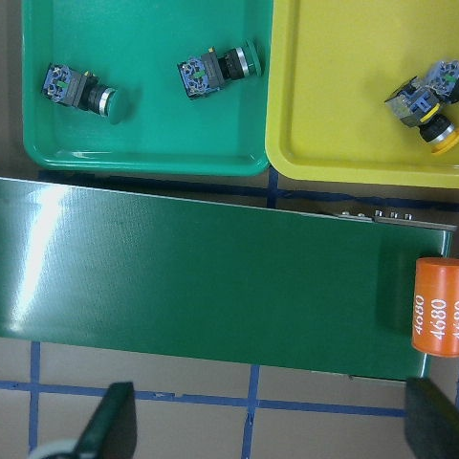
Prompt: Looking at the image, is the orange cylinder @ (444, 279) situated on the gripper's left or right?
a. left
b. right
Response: b

